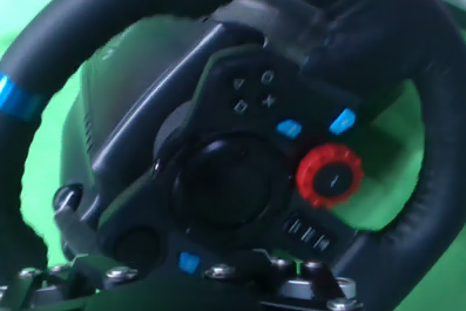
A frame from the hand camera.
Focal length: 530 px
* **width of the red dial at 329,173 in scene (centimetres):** 4
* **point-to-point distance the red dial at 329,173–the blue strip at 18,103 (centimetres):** 16
